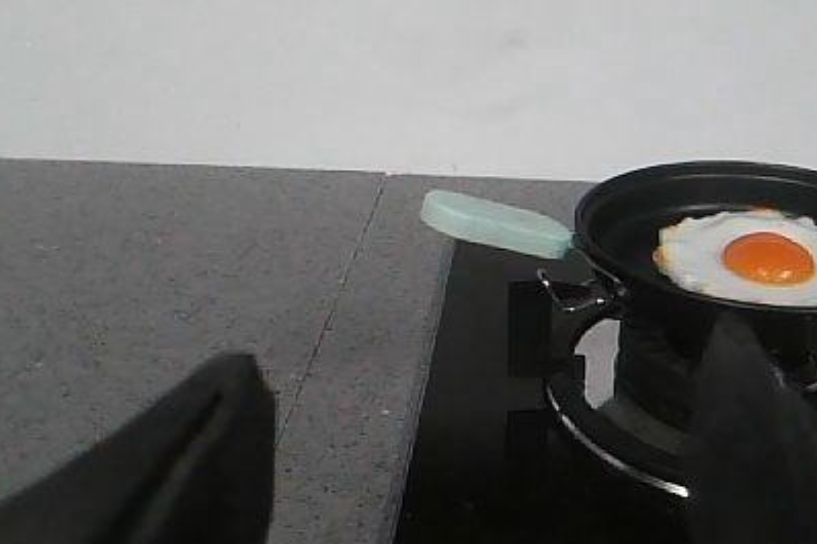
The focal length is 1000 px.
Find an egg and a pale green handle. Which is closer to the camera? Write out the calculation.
Egg: at (760, 255), depth ≈ 46.1 cm
Pale green handle: at (464, 216), depth ≈ 39.5 cm
Depths: 39.5 < 46.1
Closer to the camera: pale green handle
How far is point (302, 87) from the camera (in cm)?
72.3
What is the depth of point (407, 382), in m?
0.498
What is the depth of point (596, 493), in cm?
42.0
